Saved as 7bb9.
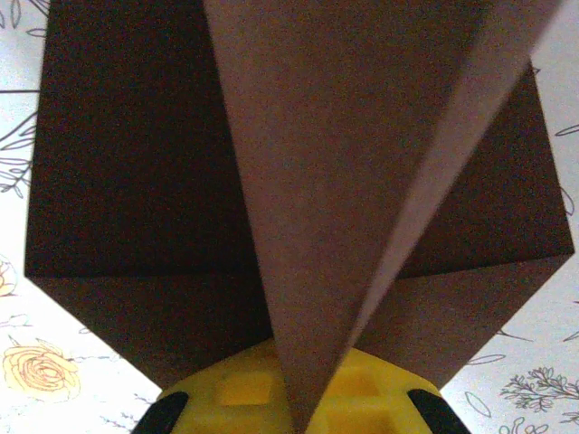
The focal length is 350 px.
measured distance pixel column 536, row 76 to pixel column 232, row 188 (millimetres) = 67
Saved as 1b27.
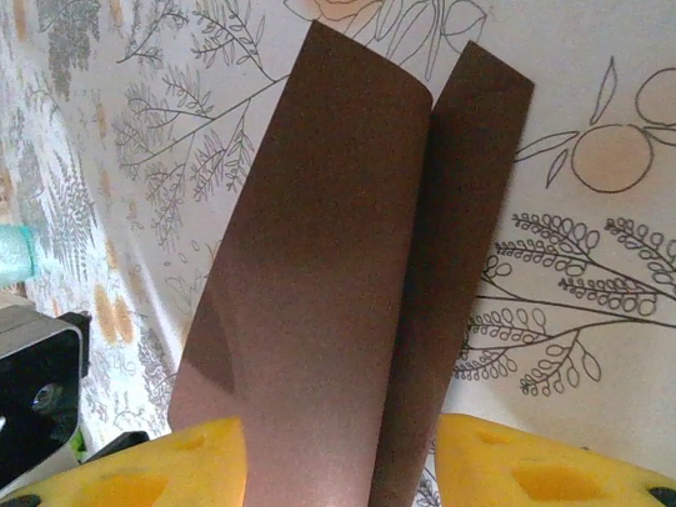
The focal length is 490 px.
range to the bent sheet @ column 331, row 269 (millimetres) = 92
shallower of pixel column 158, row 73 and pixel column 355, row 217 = pixel column 355, row 217
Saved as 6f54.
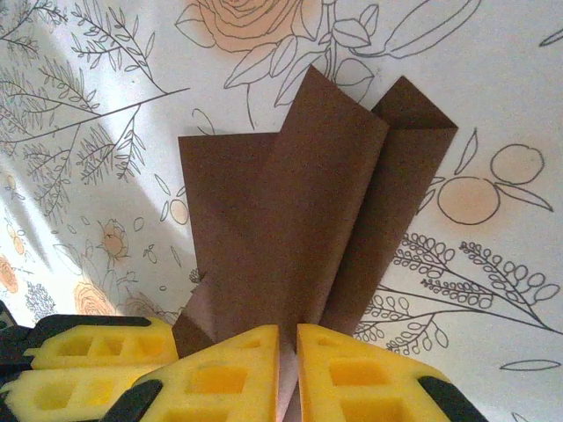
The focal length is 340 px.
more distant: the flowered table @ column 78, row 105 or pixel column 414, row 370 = flowered table @ column 78, row 105
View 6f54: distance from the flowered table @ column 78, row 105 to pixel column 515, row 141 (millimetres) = 147
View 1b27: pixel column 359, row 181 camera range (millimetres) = 89
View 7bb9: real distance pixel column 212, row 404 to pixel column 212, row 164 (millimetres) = 47
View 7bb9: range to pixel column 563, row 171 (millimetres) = 79
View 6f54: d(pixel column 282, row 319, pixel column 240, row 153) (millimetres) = 49
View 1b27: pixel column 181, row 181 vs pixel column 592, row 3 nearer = pixel column 592, row 3
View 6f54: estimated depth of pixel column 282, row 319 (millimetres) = 99
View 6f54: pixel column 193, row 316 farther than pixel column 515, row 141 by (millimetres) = 65
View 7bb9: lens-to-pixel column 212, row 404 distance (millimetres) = 60
